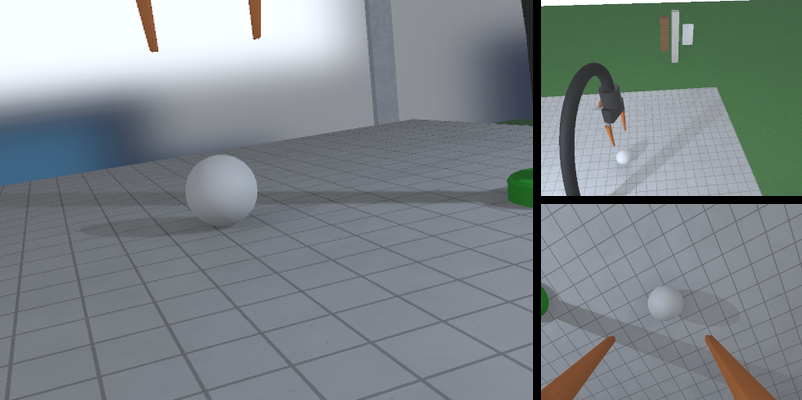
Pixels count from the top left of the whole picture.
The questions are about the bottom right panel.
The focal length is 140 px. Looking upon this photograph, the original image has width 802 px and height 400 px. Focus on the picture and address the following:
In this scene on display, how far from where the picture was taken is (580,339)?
0.309 metres

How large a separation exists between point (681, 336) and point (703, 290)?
11.4 centimetres

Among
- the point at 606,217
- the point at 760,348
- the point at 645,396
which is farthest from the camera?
the point at 645,396

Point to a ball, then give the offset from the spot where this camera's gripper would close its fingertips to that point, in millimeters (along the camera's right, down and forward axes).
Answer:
(665, 303), offset (2, -33, 94)

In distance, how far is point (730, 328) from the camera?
31.0cm

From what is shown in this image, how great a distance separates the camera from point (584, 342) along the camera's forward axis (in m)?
0.311

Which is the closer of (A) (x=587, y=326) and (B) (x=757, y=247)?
(B) (x=757, y=247)

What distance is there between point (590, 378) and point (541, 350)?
133 millimetres

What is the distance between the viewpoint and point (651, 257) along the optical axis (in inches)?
10.63

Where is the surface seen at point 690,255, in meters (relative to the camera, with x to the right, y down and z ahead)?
(0.036, -0.092, 0.271)

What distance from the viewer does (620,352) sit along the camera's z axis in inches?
12.56

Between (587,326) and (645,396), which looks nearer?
(587,326)

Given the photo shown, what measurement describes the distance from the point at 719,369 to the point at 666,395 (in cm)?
15.0

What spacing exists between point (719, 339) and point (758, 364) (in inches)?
4.58

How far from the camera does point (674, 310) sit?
0.232 meters

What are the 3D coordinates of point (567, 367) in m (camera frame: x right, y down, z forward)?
(-0.258, 0.162, 0.327)

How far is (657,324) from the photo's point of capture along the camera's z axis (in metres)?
0.304

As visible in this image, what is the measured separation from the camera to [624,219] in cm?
25.3
